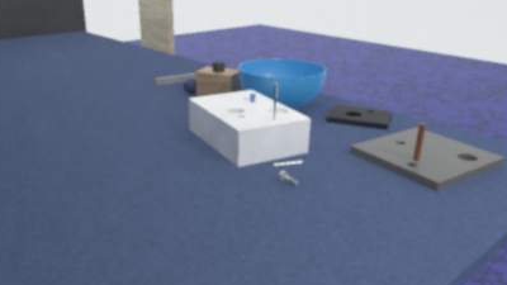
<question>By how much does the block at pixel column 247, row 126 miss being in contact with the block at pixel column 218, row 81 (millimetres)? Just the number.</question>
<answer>131</answer>
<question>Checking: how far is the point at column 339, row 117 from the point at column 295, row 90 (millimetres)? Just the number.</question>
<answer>111</answer>
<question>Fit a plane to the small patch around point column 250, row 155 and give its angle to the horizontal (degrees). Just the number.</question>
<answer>90</answer>
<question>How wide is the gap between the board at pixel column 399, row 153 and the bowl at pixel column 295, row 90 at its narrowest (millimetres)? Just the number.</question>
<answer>221</answer>
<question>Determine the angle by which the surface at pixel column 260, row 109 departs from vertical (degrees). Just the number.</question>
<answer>89</answer>
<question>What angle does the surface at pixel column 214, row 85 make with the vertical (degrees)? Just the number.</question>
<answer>0</answer>
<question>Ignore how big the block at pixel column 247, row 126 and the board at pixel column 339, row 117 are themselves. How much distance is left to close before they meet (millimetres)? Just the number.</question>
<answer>136</answer>
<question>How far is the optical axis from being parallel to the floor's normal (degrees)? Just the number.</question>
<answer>69</answer>
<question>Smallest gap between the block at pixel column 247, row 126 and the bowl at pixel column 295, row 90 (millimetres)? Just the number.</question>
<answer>45</answer>
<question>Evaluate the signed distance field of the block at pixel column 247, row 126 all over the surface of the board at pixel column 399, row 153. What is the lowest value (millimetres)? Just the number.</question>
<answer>77</answer>
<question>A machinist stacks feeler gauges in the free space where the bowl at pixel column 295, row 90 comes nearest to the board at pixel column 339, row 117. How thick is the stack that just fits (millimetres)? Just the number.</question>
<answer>47</answer>
